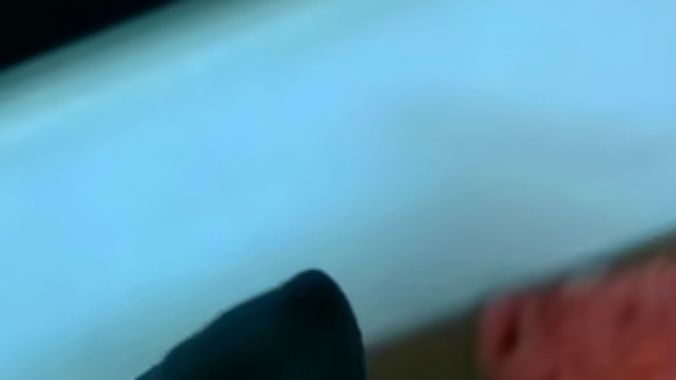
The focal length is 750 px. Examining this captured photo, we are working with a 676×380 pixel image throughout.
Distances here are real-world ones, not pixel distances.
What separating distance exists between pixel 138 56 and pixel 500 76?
0.843ft

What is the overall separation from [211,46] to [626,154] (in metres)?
0.36

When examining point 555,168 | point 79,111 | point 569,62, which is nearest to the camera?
point 79,111

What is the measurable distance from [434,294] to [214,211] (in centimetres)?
23.3

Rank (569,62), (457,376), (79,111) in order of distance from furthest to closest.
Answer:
(457,376)
(569,62)
(79,111)

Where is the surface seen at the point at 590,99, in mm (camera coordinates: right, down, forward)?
(197, -70, 580)

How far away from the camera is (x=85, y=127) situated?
0.51m

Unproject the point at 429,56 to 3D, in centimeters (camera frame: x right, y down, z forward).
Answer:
(6.5, -9.4, 52.5)

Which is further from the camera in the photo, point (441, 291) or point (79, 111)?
point (441, 291)

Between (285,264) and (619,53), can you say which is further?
(285,264)

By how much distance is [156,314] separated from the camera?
2.058 ft

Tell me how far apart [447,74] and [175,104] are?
0.19m

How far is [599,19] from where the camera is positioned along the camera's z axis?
53.5 cm

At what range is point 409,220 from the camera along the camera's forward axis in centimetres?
62.1

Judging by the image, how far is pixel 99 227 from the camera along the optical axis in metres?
0.56

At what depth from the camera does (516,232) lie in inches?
25.92

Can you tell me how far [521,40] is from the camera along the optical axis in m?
0.53

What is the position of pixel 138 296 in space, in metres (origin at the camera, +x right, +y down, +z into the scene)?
(-0.164, 0.088, 0.611)

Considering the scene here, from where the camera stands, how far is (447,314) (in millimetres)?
713

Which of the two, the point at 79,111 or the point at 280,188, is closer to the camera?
the point at 79,111

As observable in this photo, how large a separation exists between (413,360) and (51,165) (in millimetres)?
377

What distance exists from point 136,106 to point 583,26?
0.32 m

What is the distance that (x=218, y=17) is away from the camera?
0.49m
